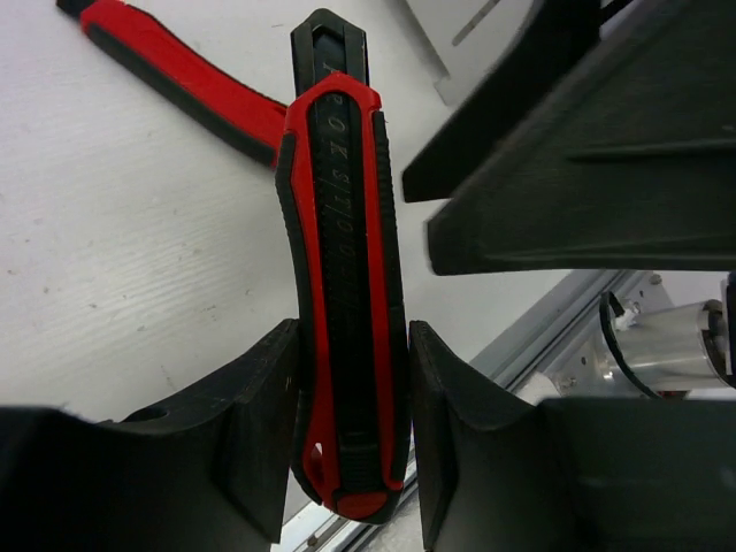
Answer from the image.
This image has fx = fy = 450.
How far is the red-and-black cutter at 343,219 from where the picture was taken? 5.0in
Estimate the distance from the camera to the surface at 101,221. 8.8in
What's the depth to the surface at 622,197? 3.6in
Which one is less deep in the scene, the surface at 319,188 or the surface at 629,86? the surface at 629,86
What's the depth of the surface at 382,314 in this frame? 5.2in
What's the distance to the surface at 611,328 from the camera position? 14.7in
